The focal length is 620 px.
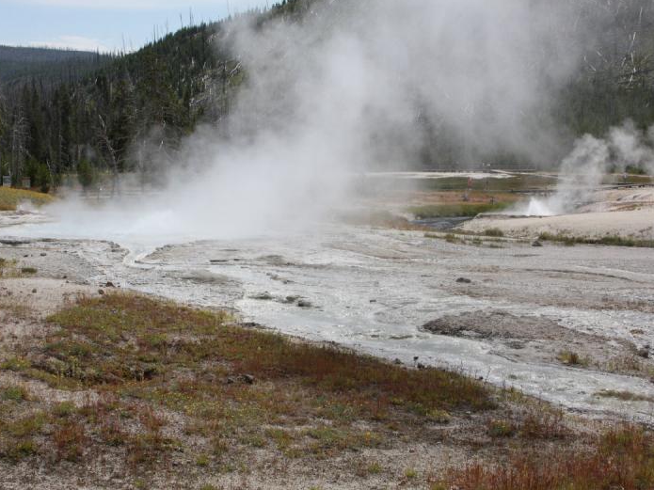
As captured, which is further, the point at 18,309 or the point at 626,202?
the point at 626,202

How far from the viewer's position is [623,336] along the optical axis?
54.3 feet

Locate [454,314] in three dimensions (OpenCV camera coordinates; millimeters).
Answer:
(3867, 2104, 18765)

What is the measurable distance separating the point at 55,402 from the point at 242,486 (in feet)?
13.3

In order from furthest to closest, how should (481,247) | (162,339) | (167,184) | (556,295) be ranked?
(167,184) > (481,247) > (556,295) > (162,339)

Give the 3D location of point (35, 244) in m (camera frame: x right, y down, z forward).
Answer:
(-15.03, -0.05, 32.19)

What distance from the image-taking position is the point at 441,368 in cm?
1390

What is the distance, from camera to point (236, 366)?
13.3 m

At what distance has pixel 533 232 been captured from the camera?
39797mm

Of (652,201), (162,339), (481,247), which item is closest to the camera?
(162,339)

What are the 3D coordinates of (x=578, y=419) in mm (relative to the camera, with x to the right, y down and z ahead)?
(4452, 3101, 10986)

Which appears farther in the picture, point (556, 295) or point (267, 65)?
point (267, 65)

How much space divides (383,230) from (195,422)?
3138 centimetres

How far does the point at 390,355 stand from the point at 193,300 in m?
8.01

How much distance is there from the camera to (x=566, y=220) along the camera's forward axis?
4109 cm

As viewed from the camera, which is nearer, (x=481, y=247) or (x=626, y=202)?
(x=481, y=247)

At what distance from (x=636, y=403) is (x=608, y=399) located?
501mm

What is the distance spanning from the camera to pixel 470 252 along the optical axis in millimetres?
32033

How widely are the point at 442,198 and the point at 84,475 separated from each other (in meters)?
60.7

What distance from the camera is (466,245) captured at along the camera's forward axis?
34624 millimetres

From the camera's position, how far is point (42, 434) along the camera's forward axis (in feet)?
29.3

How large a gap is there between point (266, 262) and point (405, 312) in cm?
1007

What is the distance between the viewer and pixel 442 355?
49.5 ft
